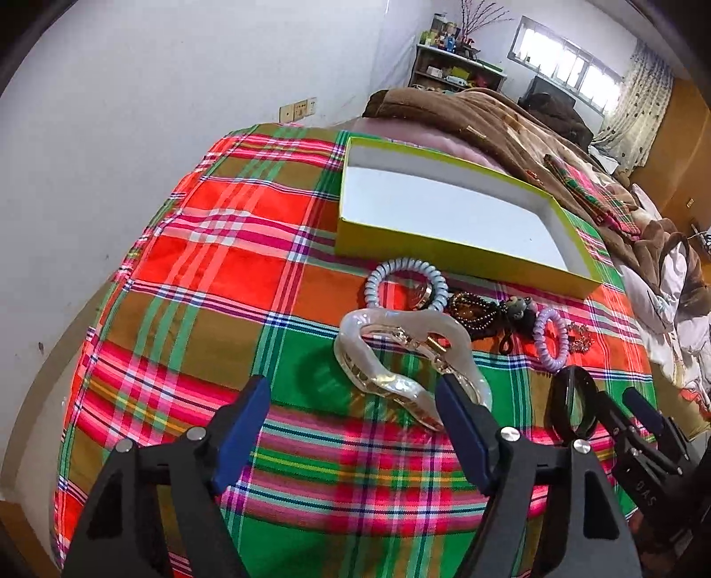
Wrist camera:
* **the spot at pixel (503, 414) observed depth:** 149 mm
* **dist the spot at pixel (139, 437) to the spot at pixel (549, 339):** 302 mm
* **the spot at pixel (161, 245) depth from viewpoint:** 176 mm
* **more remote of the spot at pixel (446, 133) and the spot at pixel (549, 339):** the spot at pixel (446, 133)
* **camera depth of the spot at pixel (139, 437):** 107 mm
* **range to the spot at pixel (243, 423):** 82 mm
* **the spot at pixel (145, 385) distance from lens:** 124 mm
